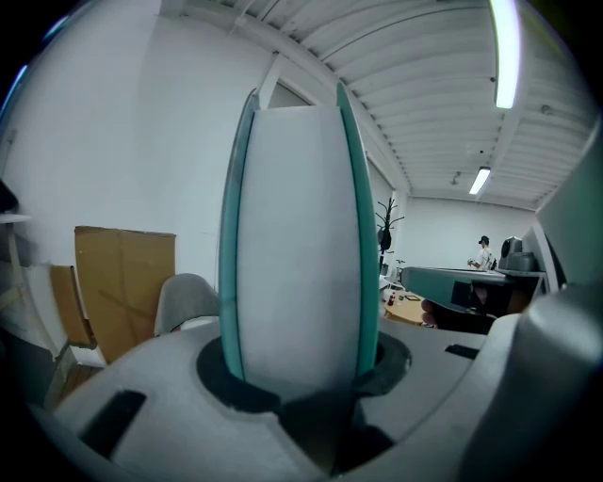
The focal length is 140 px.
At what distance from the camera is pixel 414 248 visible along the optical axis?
3694 mm

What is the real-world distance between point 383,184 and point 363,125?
5.484ft

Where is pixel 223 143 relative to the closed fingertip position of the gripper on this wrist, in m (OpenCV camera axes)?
(-0.491, -0.673, 0.617)

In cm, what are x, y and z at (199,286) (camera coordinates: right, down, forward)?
(-61.2, 27.3, 73.3)

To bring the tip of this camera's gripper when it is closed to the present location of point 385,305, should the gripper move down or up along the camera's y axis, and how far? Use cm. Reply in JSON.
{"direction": "down", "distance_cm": 70.7}

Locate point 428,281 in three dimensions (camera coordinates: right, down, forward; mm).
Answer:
(118, 37, 103)

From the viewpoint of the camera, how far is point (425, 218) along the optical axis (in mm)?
3536

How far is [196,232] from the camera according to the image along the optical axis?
0.730 m

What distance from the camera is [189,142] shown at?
0.599m

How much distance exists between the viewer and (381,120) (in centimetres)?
161.2

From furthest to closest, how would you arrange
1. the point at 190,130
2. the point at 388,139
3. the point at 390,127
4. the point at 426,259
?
the point at 426,259 → the point at 388,139 → the point at 390,127 → the point at 190,130

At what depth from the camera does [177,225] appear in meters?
0.651

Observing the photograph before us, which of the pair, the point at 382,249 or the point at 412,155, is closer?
the point at 382,249

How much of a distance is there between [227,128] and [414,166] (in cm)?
372.1

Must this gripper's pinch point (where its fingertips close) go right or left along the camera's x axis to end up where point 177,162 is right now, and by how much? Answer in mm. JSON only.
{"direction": "left", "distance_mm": 696}

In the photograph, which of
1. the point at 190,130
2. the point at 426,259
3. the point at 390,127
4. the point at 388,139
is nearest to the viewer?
the point at 190,130

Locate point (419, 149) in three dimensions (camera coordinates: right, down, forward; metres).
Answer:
(2.252, -1.753, 1.932)

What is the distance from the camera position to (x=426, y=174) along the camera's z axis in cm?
267.1

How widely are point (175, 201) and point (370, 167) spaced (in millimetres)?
2876

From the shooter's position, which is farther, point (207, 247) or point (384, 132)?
point (384, 132)

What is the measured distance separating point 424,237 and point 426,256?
1.887ft

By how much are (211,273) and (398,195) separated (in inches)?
171.57

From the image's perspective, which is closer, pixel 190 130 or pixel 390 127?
pixel 190 130

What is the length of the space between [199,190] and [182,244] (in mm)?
328

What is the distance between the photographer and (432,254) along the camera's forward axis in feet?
10.947

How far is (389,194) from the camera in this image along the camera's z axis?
3.231m

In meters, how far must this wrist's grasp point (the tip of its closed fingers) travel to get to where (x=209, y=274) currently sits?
0.931
